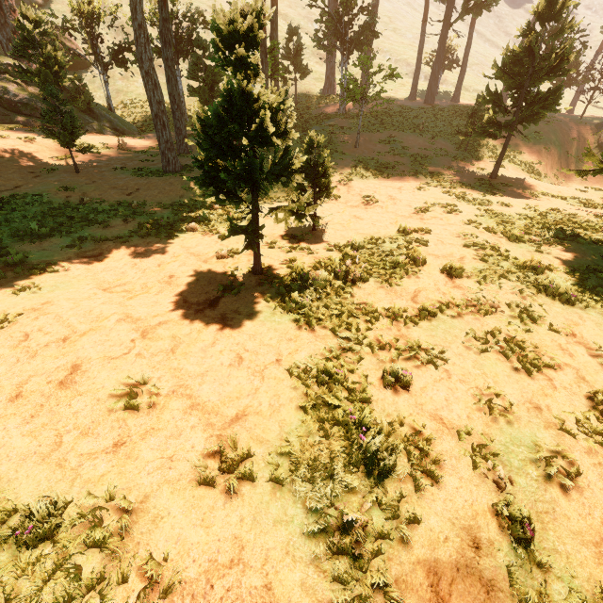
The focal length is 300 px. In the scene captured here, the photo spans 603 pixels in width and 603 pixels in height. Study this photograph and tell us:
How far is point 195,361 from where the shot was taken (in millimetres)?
5965

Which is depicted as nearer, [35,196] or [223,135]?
[223,135]

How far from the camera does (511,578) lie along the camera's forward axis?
3.80 metres

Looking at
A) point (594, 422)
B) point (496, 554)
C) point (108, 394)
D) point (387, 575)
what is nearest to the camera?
point (387, 575)

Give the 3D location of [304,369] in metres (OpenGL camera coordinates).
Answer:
(0.07, -1.36, -6.00)

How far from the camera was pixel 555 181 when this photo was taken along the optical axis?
77.4 feet

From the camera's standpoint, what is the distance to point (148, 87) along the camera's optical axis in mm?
15203

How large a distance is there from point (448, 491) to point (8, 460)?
6.03 m

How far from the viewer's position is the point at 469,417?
5379 mm

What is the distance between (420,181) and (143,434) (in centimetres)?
1912

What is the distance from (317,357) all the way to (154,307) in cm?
422

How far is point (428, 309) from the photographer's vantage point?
7703mm

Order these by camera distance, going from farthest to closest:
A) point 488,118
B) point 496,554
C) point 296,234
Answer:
point 488,118 > point 296,234 > point 496,554

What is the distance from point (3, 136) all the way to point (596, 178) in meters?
41.0

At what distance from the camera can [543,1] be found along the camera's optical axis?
48.6ft

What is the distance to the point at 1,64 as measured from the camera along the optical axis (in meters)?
20.1

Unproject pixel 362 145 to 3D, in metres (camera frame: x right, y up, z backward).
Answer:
(4.56, 11.70, -22.62)

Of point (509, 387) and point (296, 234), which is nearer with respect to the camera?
point (509, 387)

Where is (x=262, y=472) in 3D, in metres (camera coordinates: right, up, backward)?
(-0.56, -2.45, -4.32)

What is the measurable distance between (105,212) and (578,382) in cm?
1693

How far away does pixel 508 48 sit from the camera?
654 inches

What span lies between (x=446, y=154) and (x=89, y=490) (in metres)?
26.5
